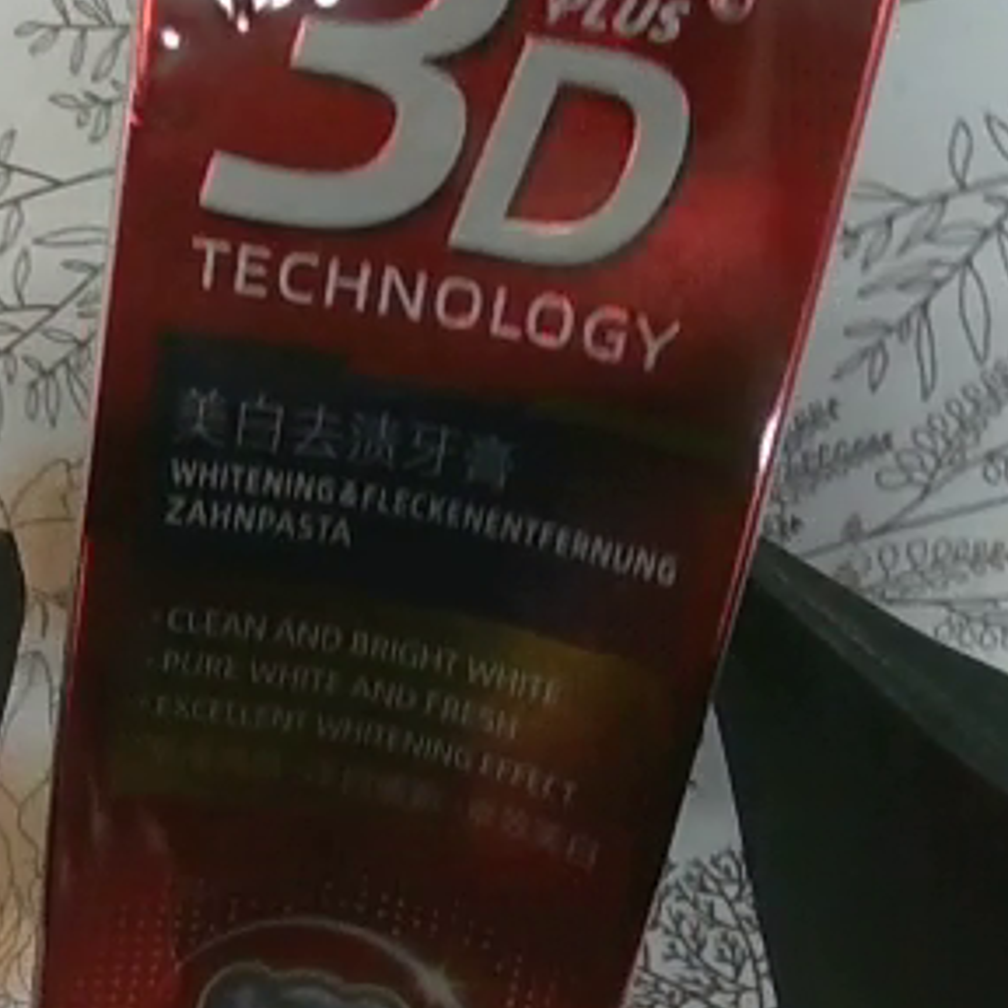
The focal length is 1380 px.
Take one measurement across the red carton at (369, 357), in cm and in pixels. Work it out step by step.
Physical size ≈ 5.3 cm
Opposite edges: (105, 327), (783, 405)
Size in pixels = √((783 - 105)² + (405 - 327)²) = 682 px
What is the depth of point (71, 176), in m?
0.152
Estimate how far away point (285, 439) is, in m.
0.111
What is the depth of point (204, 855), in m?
0.122
